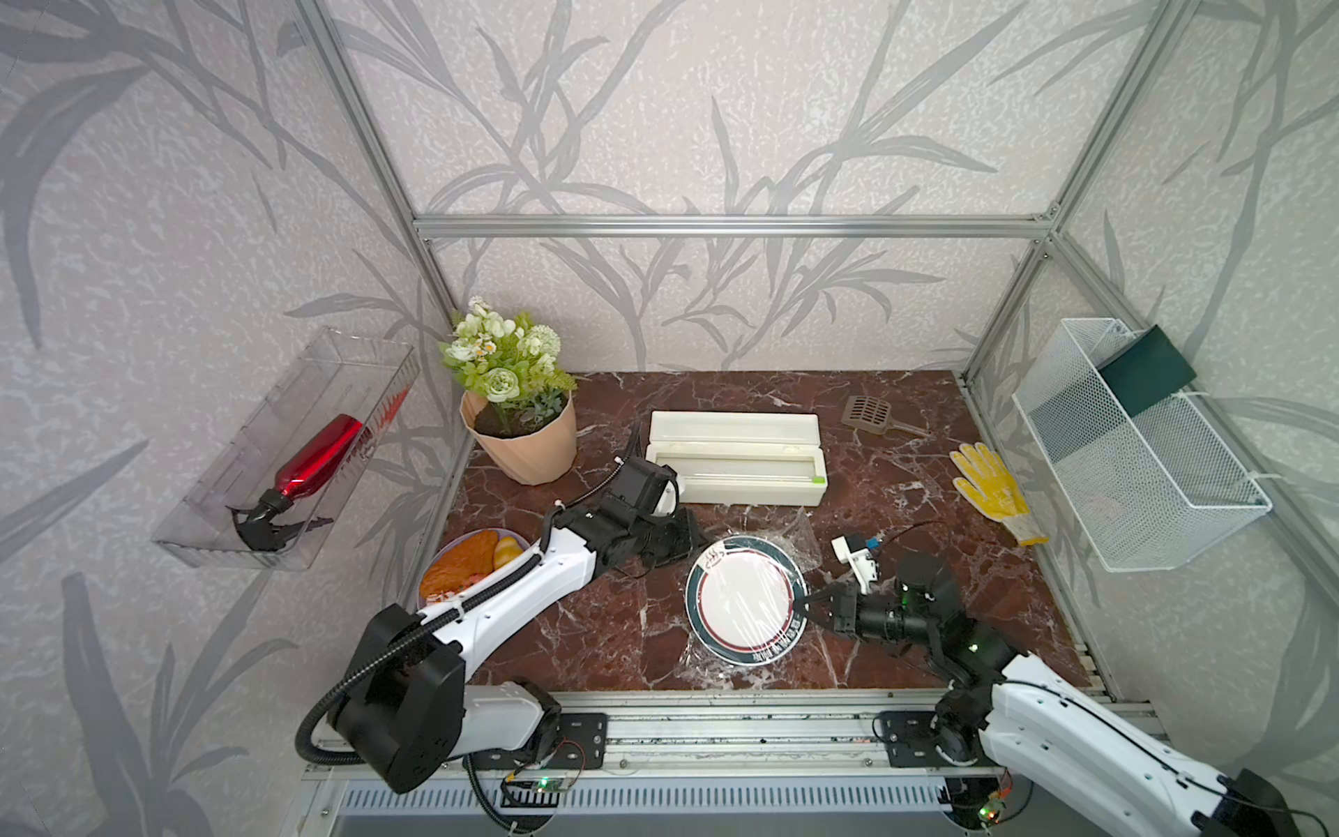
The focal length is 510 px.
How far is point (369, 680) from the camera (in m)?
0.424
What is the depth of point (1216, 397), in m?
0.684
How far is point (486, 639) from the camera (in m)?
0.459
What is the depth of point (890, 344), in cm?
122.3
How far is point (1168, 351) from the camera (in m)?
0.718
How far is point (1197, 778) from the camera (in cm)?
44.8
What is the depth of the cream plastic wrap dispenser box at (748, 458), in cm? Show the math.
True size ≈ 30.8 cm
Opposite edges: (667, 458), (828, 458)
Apparent size = 828 − 667 = 161 px
Depth = focal length × true size ÷ apparent size = 510 × 30.8 ÷ 161 = 97.6 cm
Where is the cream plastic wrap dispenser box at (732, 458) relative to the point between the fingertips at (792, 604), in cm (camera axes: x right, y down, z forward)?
-7.6, -19.8, 21.8
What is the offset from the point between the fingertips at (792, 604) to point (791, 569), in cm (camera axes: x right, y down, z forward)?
0.1, -4.8, 1.1
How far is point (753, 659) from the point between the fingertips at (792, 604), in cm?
9.6
